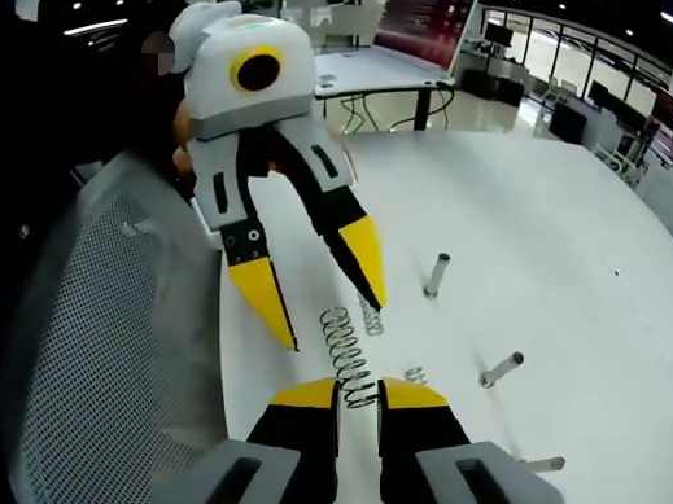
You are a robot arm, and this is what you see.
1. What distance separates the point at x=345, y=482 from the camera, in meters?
Looks like 0.156 meters.
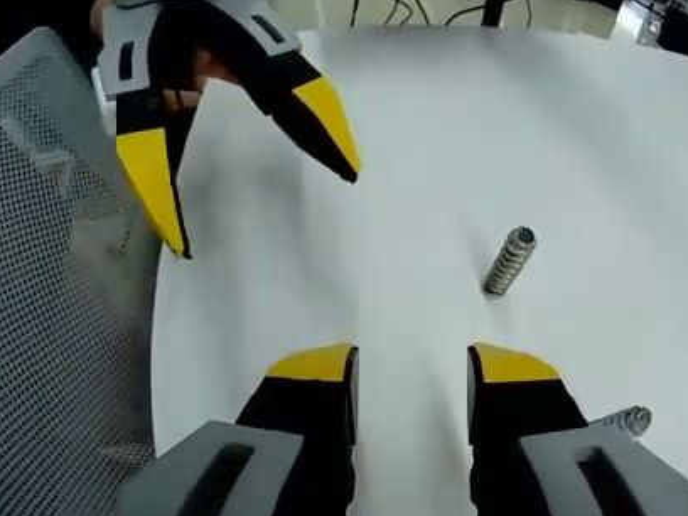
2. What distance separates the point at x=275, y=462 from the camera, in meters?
Looks like 0.060 meters.
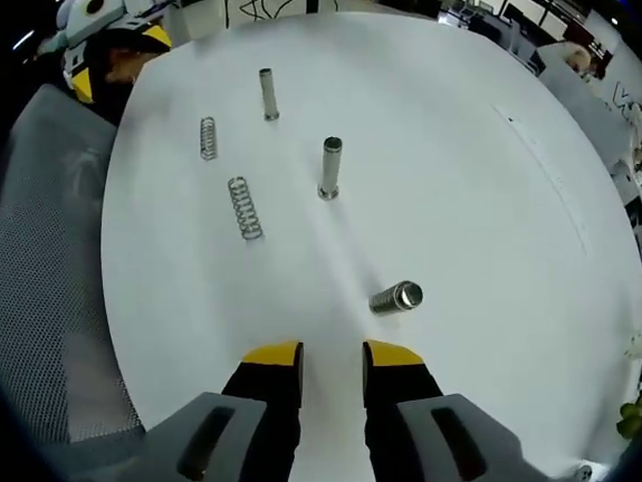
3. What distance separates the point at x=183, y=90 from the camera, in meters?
Looks like 0.246 meters.
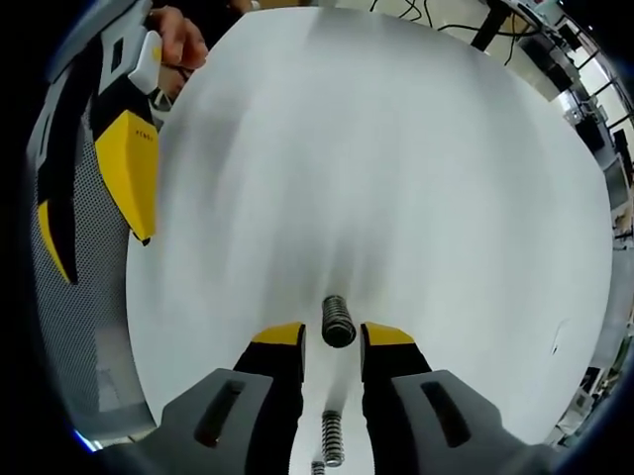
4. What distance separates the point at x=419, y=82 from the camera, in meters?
Looks like 0.162 meters.
